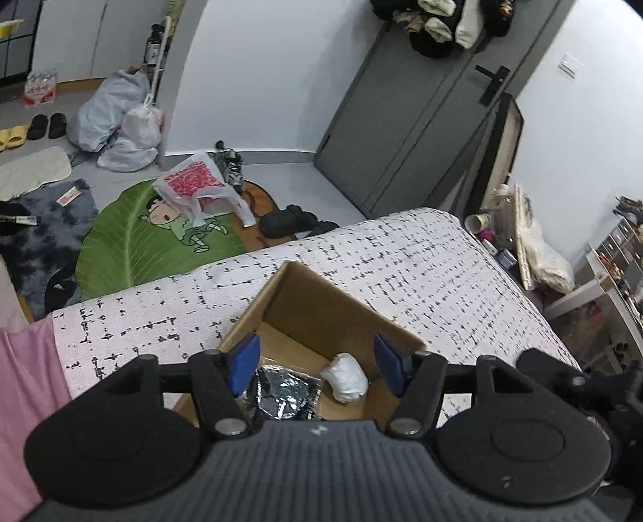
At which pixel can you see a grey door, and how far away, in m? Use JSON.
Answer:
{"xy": [409, 121], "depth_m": 1.265}

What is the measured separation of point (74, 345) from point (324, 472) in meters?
0.27

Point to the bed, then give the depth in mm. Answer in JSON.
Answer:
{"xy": [422, 264], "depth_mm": 524}

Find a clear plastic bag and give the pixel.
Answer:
[287, 391]

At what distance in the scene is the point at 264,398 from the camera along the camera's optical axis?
0.762 feet

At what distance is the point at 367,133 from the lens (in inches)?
57.07

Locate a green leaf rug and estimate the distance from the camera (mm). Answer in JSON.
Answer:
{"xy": [132, 237], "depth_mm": 835}

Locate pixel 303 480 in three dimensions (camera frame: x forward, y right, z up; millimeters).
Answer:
(44, -3, -39)

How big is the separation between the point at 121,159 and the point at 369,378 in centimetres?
121.6

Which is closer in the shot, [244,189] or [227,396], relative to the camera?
[227,396]

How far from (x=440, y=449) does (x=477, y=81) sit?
141.7 centimetres

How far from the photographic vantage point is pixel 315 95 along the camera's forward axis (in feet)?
4.41

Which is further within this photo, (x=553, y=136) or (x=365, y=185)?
(x=365, y=185)

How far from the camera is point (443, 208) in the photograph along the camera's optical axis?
126.3 centimetres

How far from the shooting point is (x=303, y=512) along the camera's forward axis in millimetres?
37

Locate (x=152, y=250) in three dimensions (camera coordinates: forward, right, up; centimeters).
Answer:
(83.6, -52.1, 5.3)

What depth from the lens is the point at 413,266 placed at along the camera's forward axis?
20.28 inches

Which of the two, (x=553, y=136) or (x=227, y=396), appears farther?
(x=553, y=136)

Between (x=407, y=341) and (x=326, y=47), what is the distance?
1397 mm

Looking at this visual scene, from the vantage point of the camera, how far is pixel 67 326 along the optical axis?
20.1 cm

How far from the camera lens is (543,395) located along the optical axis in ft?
0.19

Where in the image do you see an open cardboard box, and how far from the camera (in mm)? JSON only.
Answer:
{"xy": [322, 297], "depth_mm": 277}
